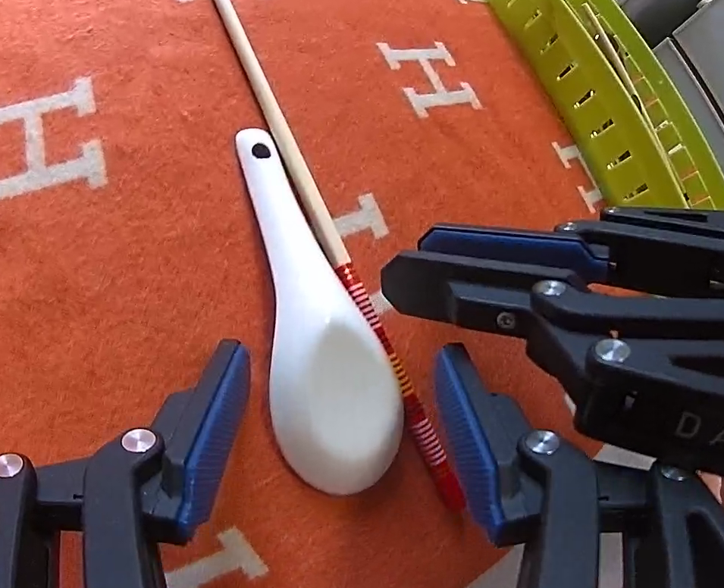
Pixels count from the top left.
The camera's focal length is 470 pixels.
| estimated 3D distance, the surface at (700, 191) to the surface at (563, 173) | 14.4 cm. |
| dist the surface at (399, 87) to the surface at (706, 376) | 17.0 cm. |
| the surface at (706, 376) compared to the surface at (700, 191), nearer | The surface at (706, 376). |
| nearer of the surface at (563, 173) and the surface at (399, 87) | The surface at (399, 87). |
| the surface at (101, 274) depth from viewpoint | 11.7 cm. |
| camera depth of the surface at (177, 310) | 12.5 cm. |
